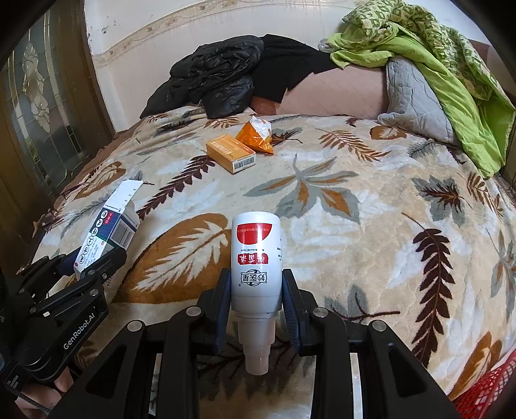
**Which of the white spray bottle at [257, 230] or the orange-and-white plastic wrapper survives longer if the picture is cropped downward from its top?**
The white spray bottle

**If you ran a tape measure from the lens to each object, which of the orange-and-white plastic wrapper or the white spray bottle at [257, 230] would give the larger reading?**
The orange-and-white plastic wrapper

**If you set aside whichever of the orange-and-white plastic wrapper and the white spray bottle at [257, 230] is farther from the camera, is the white spray bottle at [257, 230] what remains?**
Yes

